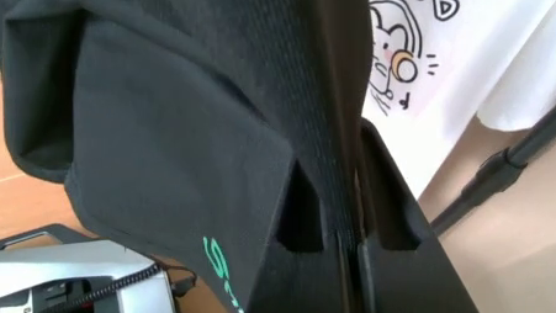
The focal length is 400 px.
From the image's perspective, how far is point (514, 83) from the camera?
460mm

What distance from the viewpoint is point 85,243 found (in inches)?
35.70

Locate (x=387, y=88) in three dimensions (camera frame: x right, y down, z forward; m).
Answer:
(0.165, -0.103, 0.589)

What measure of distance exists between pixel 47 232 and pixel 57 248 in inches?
2.20

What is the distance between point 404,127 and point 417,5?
7.90 inches

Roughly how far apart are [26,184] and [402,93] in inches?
46.00

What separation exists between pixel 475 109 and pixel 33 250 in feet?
3.012

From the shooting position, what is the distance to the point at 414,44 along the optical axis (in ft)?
1.667

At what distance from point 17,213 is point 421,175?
3.747 ft

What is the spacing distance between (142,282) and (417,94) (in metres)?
0.684

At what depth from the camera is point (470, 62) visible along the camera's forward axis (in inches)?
18.53

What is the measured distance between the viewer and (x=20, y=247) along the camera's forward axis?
3.076 ft

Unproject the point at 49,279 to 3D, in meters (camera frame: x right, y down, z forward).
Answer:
(-0.482, 0.259, 0.877)

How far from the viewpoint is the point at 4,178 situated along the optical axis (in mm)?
1258

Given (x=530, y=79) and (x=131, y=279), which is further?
(x=131, y=279)

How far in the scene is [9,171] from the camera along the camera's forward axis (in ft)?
4.144

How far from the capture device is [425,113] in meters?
0.570

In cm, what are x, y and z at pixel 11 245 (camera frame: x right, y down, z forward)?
(-59.9, 20.1, 93.6)

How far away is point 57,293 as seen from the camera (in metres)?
0.881
